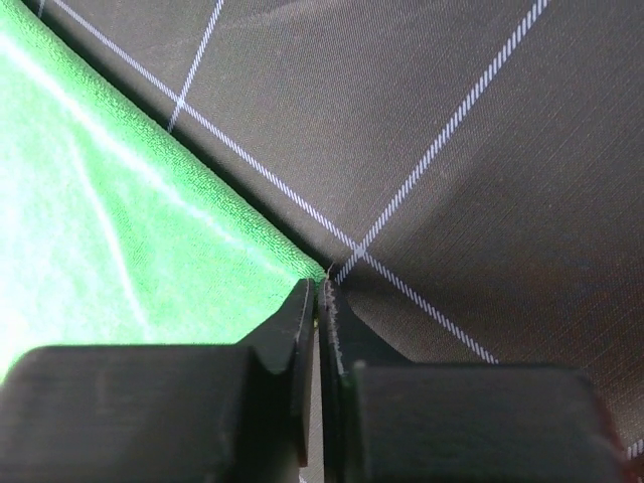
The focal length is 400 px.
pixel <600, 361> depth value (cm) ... 11.8
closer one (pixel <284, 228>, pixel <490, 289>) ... pixel <490, 289>
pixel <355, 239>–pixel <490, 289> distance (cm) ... 4.9
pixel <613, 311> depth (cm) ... 11.4
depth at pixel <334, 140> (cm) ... 14.4
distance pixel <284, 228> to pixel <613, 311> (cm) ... 11.4
